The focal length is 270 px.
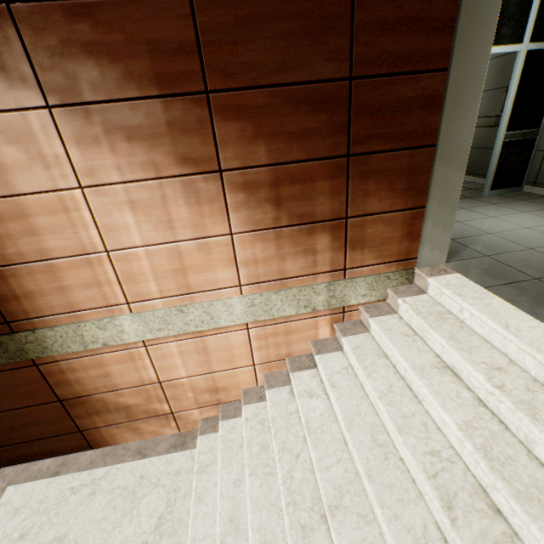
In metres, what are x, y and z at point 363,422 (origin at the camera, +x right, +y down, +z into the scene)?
(0.70, 1.15, 2.08)

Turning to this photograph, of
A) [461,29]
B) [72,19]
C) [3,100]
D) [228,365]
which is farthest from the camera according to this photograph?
[228,365]

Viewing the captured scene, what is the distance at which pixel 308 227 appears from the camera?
92.5 inches

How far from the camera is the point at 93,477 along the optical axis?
9.53 feet

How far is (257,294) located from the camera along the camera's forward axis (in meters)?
2.54

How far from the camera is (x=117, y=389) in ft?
9.29

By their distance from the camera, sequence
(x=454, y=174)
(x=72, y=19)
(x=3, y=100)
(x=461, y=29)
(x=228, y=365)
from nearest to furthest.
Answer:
1. (x=72, y=19)
2. (x=3, y=100)
3. (x=461, y=29)
4. (x=454, y=174)
5. (x=228, y=365)

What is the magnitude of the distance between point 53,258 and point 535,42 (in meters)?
6.39

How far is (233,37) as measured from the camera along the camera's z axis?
67.6 inches

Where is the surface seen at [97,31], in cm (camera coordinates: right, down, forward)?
(-104, -142, 161)

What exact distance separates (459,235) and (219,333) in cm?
305

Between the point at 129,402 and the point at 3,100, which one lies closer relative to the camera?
the point at 3,100

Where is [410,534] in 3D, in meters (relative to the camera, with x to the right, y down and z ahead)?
(0.76, 1.44, 1.49)

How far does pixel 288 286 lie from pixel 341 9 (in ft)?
6.61

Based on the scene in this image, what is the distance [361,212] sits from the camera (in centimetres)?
236

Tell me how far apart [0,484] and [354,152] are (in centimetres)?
488

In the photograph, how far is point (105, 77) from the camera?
1.71 metres

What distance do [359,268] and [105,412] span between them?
309 cm

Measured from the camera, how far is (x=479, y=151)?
17.8ft

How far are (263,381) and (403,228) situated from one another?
7.15 ft

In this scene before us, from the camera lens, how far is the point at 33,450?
120 inches

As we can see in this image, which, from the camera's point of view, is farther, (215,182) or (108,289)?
(108,289)

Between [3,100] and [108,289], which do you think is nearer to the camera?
[3,100]
